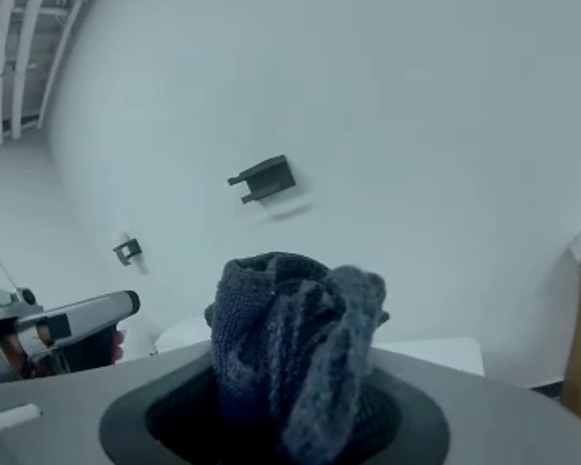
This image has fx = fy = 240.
Between the point at (447, 272) and the point at (160, 330), which is at greater depth?
point at (160, 330)
Is the point at (154, 157) in excess of 420mm from the lens?
yes
Tell me the distance between the camera and the point at (226, 126). (in millimeters) Number only.
763
